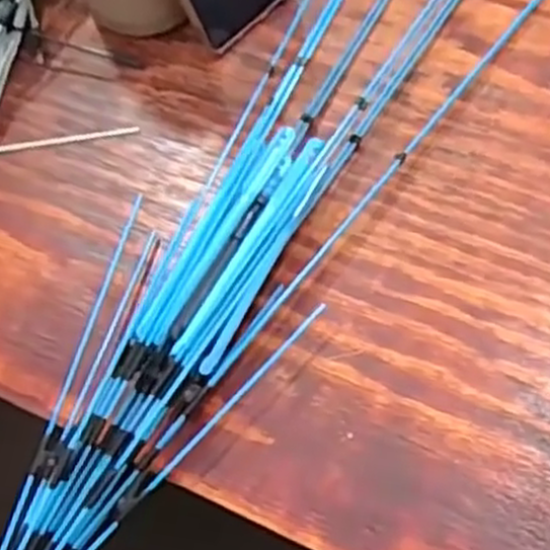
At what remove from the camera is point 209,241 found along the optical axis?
44.2cm

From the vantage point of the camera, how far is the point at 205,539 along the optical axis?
1170mm

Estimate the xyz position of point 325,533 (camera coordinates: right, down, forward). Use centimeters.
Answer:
(2.6, 13.2, 39.7)

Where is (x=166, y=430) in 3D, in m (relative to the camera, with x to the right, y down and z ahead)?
(-0.056, 0.082, 0.419)

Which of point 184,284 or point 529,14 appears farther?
point 529,14

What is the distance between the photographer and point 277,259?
1.537ft

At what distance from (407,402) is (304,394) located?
0.188 ft

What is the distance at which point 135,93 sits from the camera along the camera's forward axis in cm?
54.4

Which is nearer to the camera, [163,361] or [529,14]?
[163,361]

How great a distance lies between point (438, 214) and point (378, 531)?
191 millimetres

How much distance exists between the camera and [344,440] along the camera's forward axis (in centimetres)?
42.0

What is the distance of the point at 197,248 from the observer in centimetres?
44.2

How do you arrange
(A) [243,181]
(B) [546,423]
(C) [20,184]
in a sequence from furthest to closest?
(C) [20,184], (A) [243,181], (B) [546,423]

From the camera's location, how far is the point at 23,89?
1.830ft

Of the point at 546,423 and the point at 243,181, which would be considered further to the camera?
the point at 243,181

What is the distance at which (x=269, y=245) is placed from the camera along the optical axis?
0.45 m

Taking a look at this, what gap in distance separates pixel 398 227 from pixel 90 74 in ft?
0.79

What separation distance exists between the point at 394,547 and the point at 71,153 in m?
0.32

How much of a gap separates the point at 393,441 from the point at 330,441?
3.4 centimetres

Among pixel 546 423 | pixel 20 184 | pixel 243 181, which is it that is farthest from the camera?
pixel 20 184

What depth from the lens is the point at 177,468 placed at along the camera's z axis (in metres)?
0.42

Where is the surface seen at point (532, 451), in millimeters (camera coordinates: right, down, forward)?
(137, 94, 403)

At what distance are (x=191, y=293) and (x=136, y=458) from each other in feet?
0.30
